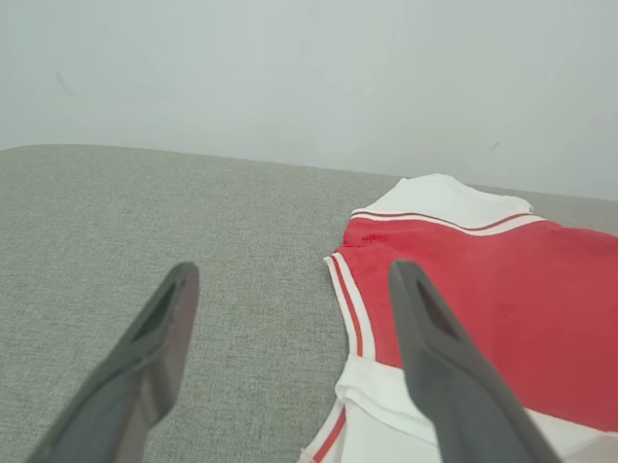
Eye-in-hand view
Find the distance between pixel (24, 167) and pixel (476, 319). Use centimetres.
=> Estimated: 41.5 cm.
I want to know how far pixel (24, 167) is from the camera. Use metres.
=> It's 0.437 m away.
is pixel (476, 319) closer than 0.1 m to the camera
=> Nope.
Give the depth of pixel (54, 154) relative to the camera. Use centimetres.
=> Somewhere near 47.3 cm.
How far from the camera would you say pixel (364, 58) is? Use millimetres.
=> The depth is 626 mm.
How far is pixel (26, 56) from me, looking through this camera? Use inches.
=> 24.2 in from the camera.
